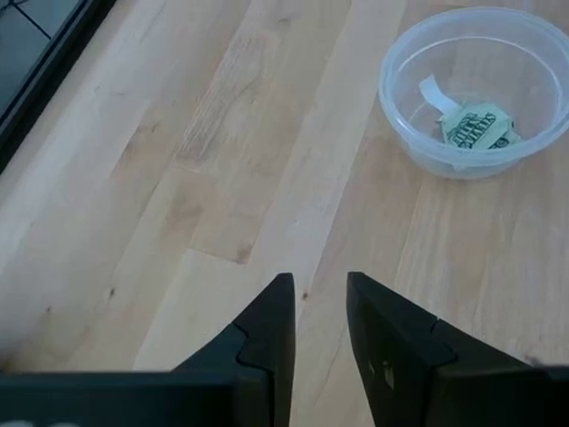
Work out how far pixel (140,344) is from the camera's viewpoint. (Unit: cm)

About 24.9 cm

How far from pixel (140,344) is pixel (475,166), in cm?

About 23.2 cm

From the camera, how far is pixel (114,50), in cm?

About 37.8 cm

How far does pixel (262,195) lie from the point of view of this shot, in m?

About 0.276 m

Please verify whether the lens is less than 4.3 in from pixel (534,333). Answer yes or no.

No

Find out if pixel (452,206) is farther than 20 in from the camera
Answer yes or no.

No

